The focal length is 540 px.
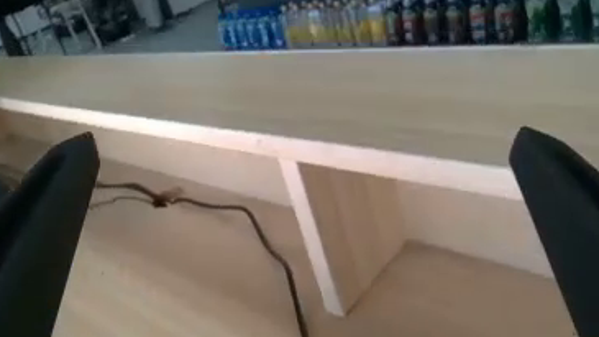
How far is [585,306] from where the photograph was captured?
0.098m

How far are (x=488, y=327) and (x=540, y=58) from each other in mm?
199

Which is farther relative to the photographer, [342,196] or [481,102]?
[342,196]

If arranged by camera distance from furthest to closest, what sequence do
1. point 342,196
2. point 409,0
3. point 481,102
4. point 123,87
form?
point 409,0 → point 123,87 → point 342,196 → point 481,102

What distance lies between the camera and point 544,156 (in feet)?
0.382

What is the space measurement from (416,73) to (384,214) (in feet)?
0.455

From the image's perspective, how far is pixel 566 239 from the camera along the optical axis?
0.343 ft

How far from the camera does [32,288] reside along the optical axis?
8.8 cm

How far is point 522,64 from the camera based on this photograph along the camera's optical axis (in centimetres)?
35.8

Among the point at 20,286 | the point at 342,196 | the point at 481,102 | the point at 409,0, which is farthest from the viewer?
the point at 409,0

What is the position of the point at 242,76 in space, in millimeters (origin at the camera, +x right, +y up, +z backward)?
(-54, 86, -503)

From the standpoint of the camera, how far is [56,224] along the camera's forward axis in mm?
100

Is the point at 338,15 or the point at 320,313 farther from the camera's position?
the point at 338,15

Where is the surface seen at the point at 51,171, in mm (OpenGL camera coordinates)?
(-50, -1, -107)

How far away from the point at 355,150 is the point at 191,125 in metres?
0.158

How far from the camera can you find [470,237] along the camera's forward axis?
47.4 centimetres

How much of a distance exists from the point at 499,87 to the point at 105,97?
0.401 metres

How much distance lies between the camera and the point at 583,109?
0.953 ft

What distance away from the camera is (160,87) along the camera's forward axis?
540mm

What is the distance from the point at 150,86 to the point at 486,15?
154.1 centimetres

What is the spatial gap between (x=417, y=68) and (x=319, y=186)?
0.370 feet

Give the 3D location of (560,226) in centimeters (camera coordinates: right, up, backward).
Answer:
(5.1, -1.1, -10.8)
